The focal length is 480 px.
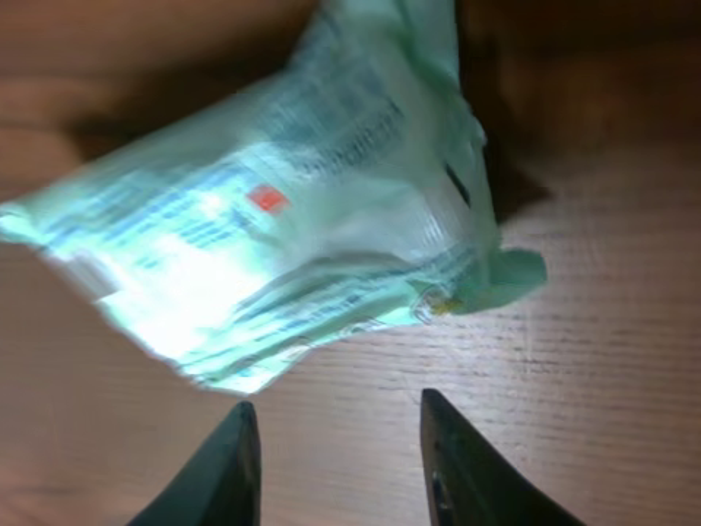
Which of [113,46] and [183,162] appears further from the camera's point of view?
[113,46]

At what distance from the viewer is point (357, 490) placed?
19.1 centimetres

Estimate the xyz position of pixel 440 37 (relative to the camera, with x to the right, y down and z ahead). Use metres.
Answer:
(0.017, -0.043, 0.091)

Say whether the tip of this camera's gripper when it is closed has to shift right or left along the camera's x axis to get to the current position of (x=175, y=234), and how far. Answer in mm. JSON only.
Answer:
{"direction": "left", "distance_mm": 30}

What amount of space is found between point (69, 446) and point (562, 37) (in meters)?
0.278

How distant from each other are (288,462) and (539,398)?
10.5 cm

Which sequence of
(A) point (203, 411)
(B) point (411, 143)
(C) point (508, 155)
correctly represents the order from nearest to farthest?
(B) point (411, 143) → (C) point (508, 155) → (A) point (203, 411)

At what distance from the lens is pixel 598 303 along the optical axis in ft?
0.396

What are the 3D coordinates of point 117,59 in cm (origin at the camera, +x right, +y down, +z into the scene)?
(-6.0, -5.3, 11.8)

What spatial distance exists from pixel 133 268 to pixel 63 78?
0.214 feet

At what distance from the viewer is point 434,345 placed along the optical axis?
141mm

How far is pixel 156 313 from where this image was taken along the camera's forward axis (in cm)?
10.7

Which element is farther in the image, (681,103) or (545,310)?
(545,310)

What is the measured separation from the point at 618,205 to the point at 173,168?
0.095 m

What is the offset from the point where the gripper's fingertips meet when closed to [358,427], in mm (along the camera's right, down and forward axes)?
(8, 24, 75)

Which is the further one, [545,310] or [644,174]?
[545,310]

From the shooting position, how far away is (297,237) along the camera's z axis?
9.3cm

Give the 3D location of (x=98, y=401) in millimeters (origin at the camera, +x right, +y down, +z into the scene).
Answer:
(-115, 63, 209)

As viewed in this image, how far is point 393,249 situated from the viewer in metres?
0.092

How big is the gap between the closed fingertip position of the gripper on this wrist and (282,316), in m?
0.026

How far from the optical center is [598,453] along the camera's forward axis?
14.7cm

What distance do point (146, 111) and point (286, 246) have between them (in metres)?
0.064

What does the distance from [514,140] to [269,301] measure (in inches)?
2.51

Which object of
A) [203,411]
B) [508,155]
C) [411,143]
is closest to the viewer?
[411,143]

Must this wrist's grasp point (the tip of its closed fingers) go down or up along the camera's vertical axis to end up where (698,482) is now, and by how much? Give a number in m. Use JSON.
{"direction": "down", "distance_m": 0.030}

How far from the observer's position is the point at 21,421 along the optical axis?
0.240m

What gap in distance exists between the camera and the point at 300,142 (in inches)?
3.29
